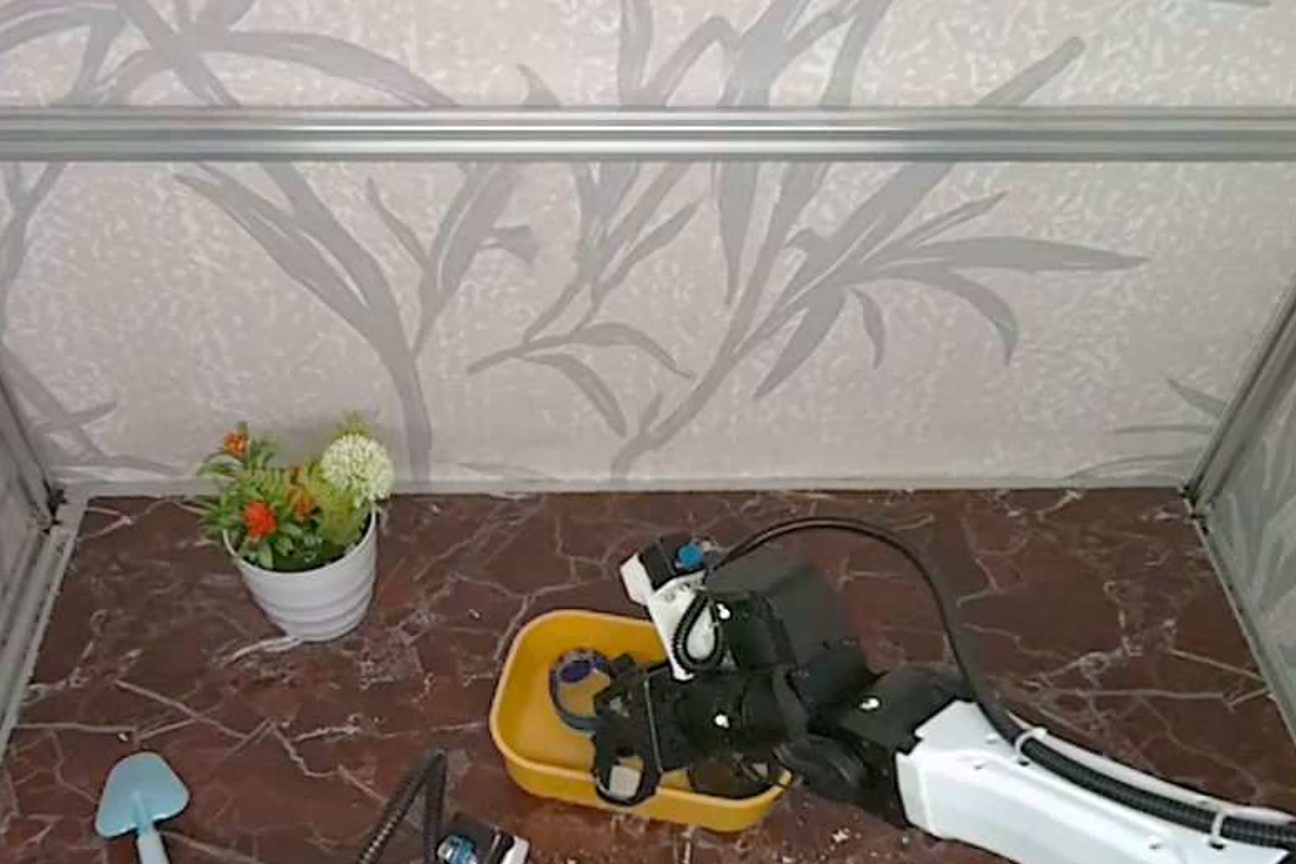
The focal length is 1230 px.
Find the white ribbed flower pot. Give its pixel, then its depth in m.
(327, 598), 1.064 m
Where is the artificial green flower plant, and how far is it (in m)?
(280, 513), 1.005 m
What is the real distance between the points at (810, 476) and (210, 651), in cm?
62.1
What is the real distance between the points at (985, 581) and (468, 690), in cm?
50.0
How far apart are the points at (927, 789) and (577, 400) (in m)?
0.670
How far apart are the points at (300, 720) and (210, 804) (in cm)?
10.5
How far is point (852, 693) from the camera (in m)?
0.700
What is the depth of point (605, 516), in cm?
121.5
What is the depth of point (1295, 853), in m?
0.499
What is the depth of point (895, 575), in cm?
117.8
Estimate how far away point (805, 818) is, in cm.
99.8
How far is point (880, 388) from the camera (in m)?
1.191
